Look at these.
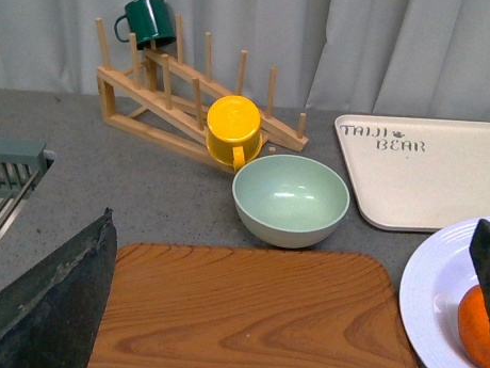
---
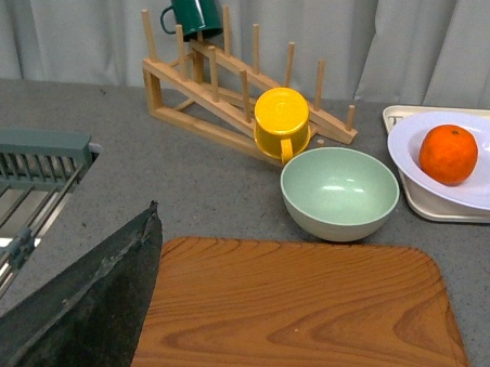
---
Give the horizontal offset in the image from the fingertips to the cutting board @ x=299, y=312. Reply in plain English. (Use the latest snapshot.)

It comes to 0.9 cm to the left.

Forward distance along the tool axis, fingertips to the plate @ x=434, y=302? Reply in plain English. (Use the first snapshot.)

Close to 20.9 cm.

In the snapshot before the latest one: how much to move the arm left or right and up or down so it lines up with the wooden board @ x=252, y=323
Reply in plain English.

Translate 0.9 cm to the left and 27.3 cm down.

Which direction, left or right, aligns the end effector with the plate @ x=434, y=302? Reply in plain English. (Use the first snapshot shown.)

Easy: right.

